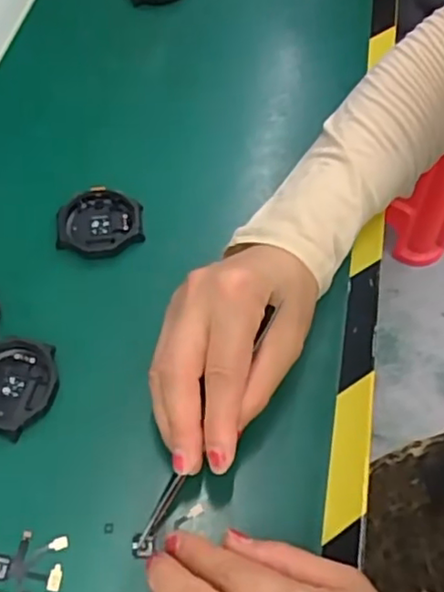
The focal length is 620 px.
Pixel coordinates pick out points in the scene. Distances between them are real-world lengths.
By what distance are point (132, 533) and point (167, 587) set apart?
0.047 meters

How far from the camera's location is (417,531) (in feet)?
1.572

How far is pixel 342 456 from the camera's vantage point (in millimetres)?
324

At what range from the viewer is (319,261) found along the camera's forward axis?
0.324m

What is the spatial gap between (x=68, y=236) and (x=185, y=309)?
4.82 inches

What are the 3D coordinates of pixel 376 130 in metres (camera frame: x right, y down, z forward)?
(0.090, -0.097, 0.363)

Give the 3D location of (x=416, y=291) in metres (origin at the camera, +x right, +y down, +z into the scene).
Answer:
(0.388, -0.010, 1.276)

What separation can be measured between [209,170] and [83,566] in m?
0.603

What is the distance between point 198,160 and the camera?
30.64 inches

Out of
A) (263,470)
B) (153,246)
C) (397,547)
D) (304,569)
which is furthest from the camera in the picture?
(153,246)

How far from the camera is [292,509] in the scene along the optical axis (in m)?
0.316

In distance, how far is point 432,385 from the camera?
1.183m

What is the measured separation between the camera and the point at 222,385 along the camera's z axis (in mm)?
274

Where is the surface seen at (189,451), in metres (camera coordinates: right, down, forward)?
(-0.015, 0.069, 0.279)

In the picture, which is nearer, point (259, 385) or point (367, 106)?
point (259, 385)

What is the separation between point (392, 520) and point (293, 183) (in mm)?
284

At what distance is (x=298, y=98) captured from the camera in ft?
2.739

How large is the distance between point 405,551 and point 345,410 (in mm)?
199

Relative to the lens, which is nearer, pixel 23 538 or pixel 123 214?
pixel 23 538

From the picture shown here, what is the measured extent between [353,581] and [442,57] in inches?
11.51

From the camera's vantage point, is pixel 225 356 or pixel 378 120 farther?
pixel 378 120

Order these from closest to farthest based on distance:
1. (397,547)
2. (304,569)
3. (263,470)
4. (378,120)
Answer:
1. (304,569)
2. (263,470)
3. (378,120)
4. (397,547)

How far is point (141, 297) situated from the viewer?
85.2cm
